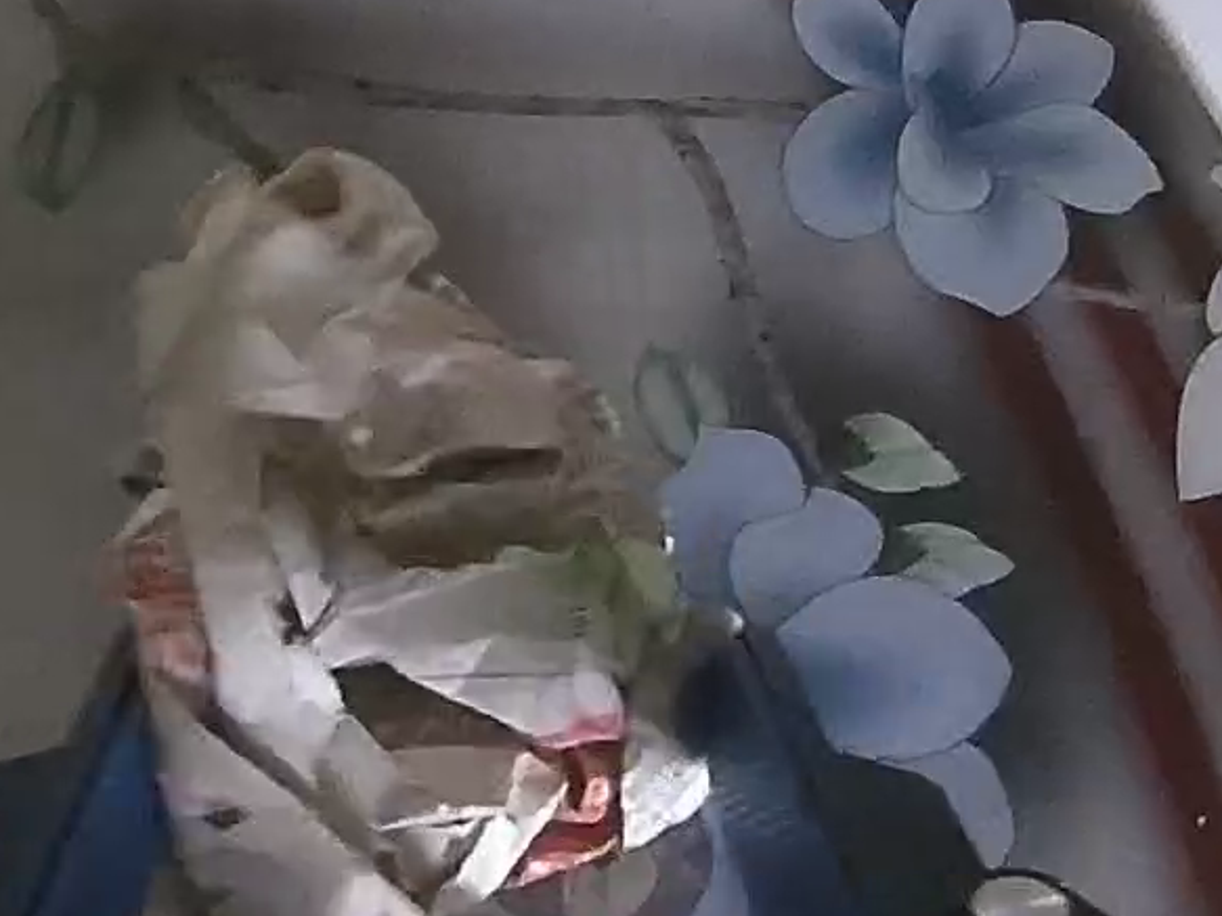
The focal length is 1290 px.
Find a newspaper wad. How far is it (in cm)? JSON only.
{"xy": [399, 579], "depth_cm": 11.0}
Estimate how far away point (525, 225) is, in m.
0.185
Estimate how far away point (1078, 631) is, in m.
0.138
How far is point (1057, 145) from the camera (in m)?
0.172
